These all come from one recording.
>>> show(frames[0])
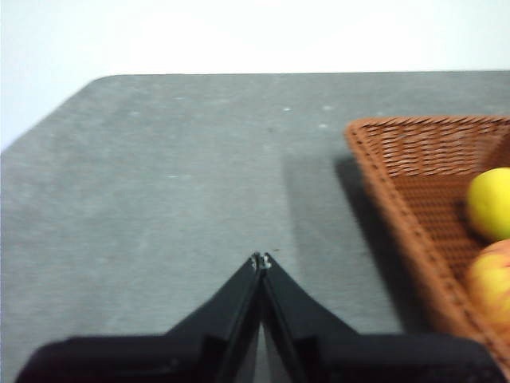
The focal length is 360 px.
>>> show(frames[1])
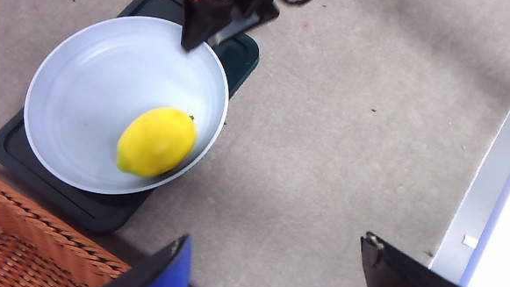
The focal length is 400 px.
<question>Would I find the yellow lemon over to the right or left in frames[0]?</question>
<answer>right</answer>
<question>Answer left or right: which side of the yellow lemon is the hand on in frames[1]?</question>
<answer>right</answer>
